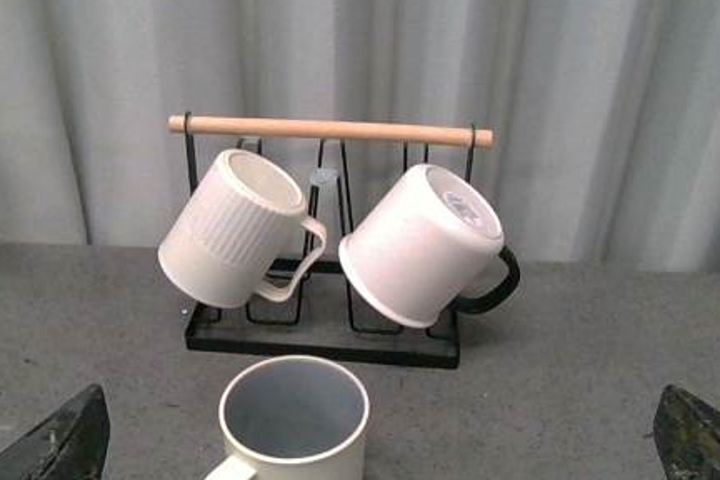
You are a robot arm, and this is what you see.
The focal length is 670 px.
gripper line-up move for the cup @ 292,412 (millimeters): left 23 and down 228
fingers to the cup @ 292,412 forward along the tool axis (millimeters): 238
